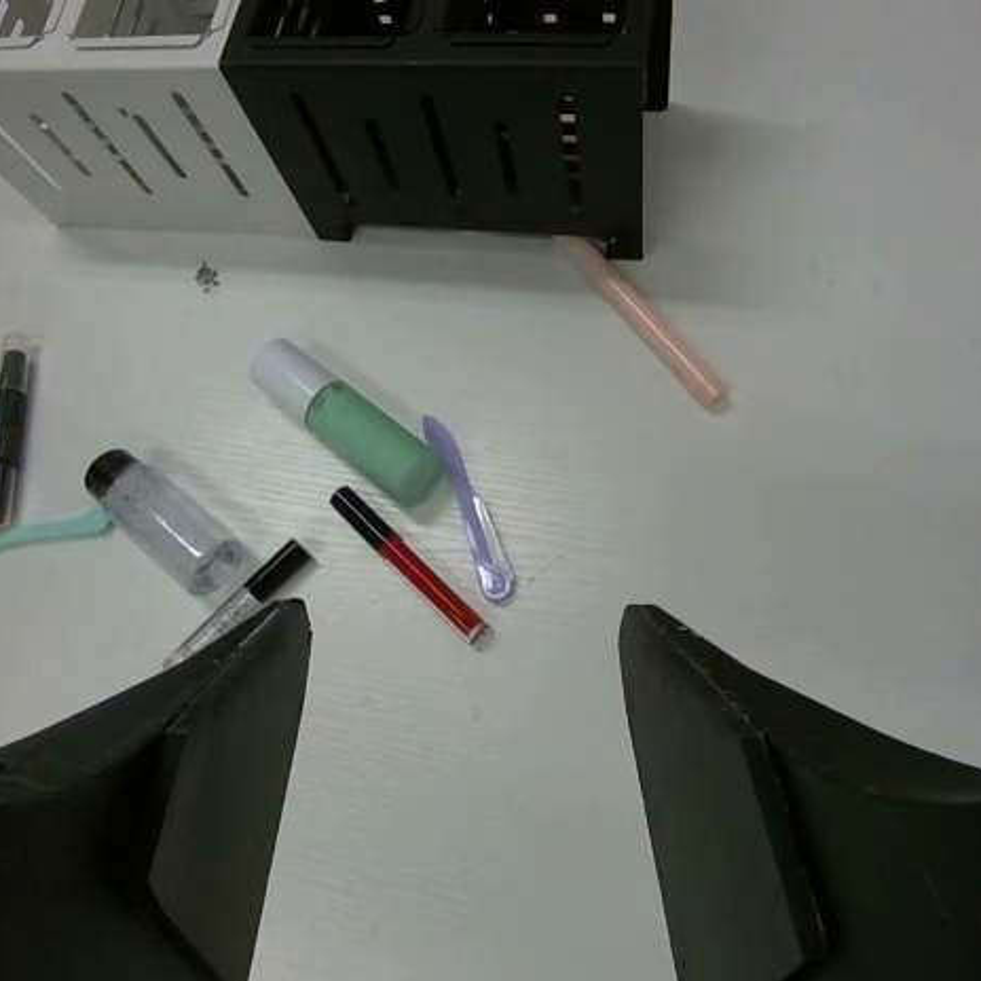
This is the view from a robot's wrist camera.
Q: How much left-right adjustment before the fingers are lined up with the white box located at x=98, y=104 (m)?
A: 0.181 meters left.
Q: Quick check: fingertips to the white box, along the approach axis, how far (m)?
A: ~0.333 meters.
